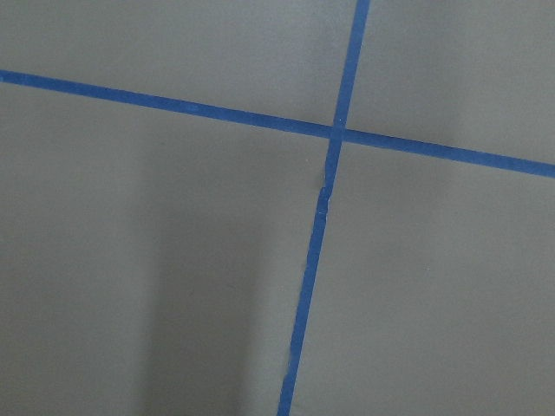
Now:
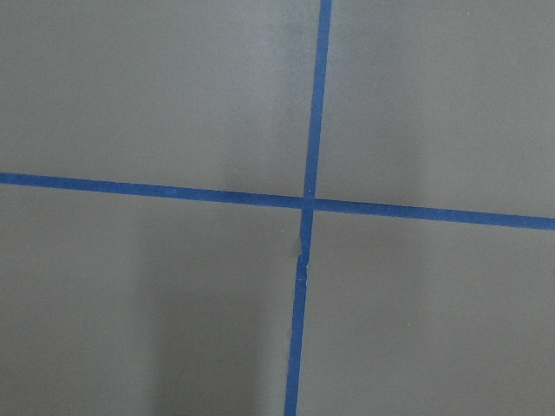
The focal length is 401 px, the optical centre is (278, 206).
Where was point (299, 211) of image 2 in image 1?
[327, 140]
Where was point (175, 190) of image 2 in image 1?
[196, 106]
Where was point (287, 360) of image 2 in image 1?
[299, 292]
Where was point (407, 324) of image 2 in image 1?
[426, 268]
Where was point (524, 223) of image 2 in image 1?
out of view
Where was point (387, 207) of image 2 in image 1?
[421, 145]
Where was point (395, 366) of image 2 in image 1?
[409, 308]
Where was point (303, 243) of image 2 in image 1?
[327, 175]
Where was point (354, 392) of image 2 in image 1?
[363, 329]
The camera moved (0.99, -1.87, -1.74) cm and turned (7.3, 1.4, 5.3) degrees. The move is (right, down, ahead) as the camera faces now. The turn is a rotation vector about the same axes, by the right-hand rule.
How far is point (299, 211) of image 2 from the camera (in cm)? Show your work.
In image 1: (327, 140)
Lens distortion: small
Without the rotation = (327, 140) rotated by (-7.3, -1.4, -5.3) degrees = (313, 188)
Shift in y = 188 - 211 = -23 px
Pixels from centre = 188 - 206 = -18 px
Depth = (focal length * move down - pixels from centre * move ahead) / shift = (401 * (-1.87) - (-18) * (-1.74)) / (-23) = (-749.87 - 31.32) / (-23) = -781.19 / (-23) = 34.0 cm
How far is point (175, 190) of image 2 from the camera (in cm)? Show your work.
In image 1: (196, 106)
Lens distortion: small
Without the rotation = (196, 106) rotated by (-7.3, -1.4, -5.3) degrees = (181, 167)
Shift in y = 167 - 190 = -23 px
Pixels from centre = 167 - 206 = -39 px
Depth = (focal length * move down - pixels from centre * move ahead) / shift = (401 * (-1.87) - (-39) * (-1.74)) / (-23) = (-749.87 - 67.86) / (-23) = -817.73 / (-23) = 35.6 cm
